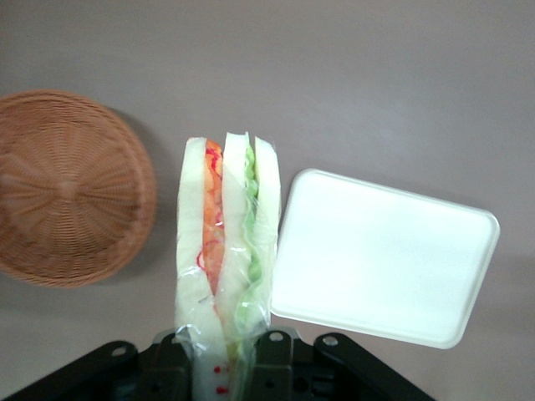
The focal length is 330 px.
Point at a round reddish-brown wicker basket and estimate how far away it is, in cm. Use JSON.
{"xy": [78, 183], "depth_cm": 51.8}
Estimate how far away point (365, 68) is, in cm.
53.3
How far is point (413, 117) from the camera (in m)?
0.55
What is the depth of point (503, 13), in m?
0.53
